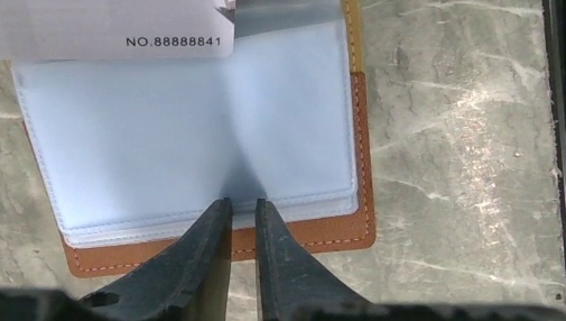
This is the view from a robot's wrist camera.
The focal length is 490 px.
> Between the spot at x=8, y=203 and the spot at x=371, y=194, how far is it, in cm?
12.3
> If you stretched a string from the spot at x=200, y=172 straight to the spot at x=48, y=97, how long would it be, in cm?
4.9
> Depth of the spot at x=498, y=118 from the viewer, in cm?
15.2
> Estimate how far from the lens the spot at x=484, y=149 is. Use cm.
15.5
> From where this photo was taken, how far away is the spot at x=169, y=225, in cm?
15.0
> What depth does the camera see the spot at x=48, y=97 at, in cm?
13.7
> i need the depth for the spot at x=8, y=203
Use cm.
16.2
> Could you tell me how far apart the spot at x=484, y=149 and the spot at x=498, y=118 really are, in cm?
1.1
